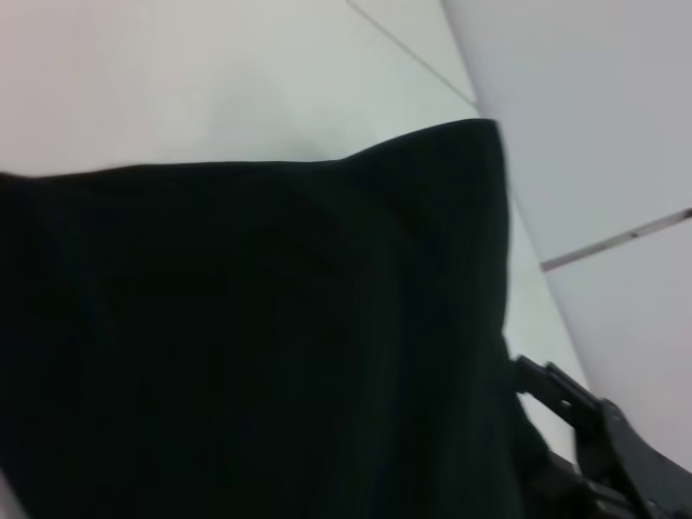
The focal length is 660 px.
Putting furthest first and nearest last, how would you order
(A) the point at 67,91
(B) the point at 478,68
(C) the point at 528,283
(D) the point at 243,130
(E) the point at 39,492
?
(B) the point at 478,68
(C) the point at 528,283
(D) the point at 243,130
(A) the point at 67,91
(E) the point at 39,492

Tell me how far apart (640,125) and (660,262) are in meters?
0.143

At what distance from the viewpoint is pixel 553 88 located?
734 millimetres

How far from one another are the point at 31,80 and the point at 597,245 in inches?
24.87

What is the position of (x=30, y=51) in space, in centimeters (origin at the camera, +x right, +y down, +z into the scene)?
(-9.2, -6.3, 19.8)

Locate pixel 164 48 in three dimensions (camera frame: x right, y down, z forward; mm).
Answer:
(-68, -85, 260)

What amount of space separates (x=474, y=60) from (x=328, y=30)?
399 millimetres

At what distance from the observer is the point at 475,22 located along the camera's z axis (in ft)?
2.556

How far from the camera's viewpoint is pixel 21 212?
17.0 centimetres

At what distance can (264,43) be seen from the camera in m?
0.339

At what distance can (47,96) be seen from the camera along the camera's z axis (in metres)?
0.197

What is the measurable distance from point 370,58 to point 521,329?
256 millimetres

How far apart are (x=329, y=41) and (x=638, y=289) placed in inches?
17.63

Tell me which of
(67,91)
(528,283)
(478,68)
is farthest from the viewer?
(478,68)

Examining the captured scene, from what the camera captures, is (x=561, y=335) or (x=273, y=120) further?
(x=561, y=335)

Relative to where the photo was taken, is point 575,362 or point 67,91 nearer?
point 67,91

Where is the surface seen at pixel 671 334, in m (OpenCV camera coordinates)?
(0.338, 0.072, 0.675)

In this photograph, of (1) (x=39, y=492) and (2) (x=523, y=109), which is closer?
(1) (x=39, y=492)

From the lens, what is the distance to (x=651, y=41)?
685 millimetres

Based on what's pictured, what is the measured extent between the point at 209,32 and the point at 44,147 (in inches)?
5.09

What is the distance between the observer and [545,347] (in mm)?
605

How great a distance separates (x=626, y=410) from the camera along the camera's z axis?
69.5cm

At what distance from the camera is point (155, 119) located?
0.237 m
